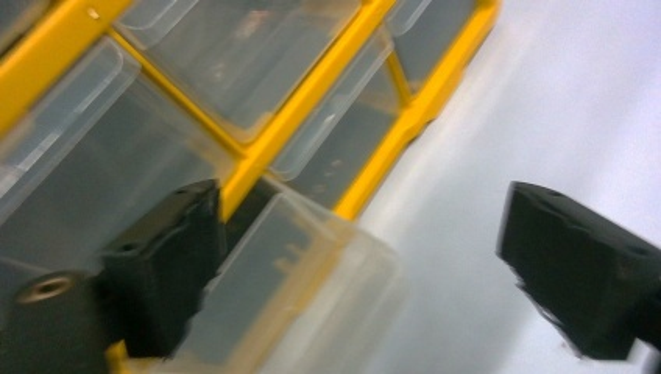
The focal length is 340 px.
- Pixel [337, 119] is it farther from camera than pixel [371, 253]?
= no
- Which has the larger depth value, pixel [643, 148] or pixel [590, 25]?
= pixel [590, 25]
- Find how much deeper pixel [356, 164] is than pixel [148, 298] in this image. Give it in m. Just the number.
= 0.194
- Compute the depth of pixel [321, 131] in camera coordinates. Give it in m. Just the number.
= 0.202
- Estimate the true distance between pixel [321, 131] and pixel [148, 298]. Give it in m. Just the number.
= 0.152
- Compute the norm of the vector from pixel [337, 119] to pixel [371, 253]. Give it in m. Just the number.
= 0.106
